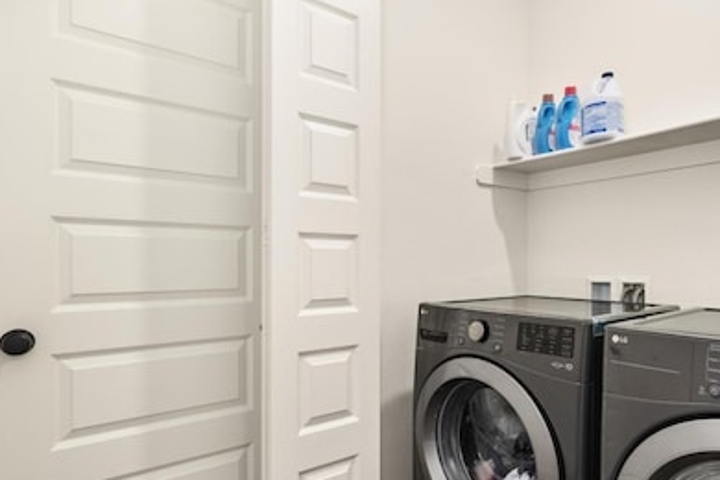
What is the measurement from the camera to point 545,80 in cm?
201

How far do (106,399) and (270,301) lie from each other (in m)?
0.48

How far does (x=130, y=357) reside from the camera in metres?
1.33

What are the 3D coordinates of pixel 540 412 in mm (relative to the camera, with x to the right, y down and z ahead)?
(476, 453, 1119)

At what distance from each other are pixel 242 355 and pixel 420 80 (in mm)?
1192

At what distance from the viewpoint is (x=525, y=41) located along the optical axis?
211cm

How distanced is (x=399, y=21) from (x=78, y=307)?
1409 millimetres

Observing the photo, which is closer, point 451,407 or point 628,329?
point 628,329

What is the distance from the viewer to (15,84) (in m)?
1.25

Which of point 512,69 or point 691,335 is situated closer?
point 691,335

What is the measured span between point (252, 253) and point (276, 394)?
45 cm

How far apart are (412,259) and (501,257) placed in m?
0.47

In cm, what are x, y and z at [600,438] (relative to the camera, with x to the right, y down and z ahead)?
(59, 49, 102)

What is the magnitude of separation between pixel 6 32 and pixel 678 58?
199 cm

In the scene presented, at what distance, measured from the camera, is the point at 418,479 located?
1.50 m

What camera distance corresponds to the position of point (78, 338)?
1.28 m

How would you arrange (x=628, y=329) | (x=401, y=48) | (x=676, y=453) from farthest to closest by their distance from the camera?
1. (x=401, y=48)
2. (x=628, y=329)
3. (x=676, y=453)

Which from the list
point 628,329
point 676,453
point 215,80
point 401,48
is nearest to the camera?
point 676,453

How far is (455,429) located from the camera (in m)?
1.47

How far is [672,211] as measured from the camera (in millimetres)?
1506

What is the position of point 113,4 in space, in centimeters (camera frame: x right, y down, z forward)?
(-62, -61, 137)

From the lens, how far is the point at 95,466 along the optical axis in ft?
4.19

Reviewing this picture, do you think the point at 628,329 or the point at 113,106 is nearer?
the point at 628,329
